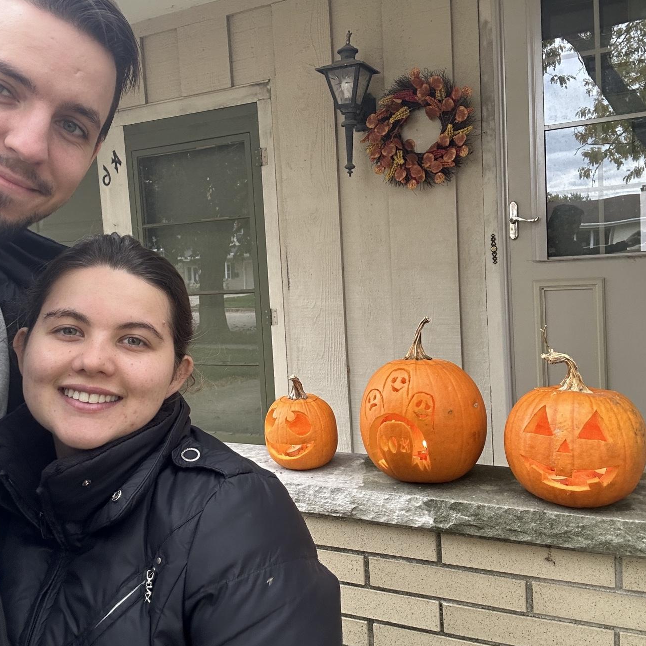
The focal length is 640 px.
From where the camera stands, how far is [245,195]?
3964mm

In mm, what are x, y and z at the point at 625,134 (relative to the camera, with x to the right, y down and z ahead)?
(1429, -895, 3046)

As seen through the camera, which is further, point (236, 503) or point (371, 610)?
point (371, 610)

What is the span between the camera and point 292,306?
3818 millimetres

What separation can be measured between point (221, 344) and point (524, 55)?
96.1 inches

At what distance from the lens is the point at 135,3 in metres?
3.75

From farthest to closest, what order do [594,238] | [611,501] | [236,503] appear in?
[594,238] → [611,501] → [236,503]

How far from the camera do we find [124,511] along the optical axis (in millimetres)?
978

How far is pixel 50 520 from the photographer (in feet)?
3.31

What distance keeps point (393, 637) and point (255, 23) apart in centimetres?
334

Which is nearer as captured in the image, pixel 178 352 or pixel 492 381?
pixel 178 352

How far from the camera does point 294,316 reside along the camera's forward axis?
382 cm

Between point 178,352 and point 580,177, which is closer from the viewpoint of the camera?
point 178,352

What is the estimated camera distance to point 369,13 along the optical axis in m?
3.41

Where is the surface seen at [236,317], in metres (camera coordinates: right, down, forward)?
(-0.55, -0.04, 4.10)

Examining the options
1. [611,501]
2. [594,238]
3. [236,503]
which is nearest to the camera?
[236,503]

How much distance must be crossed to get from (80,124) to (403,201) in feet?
8.44

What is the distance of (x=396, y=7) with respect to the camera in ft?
10.9

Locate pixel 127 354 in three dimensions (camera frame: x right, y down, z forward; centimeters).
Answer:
(-32, 5, 105)

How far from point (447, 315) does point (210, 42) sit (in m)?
2.21

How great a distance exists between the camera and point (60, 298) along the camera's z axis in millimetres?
1060

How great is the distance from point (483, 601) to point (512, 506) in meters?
0.26

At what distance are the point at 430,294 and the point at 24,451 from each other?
2607 mm
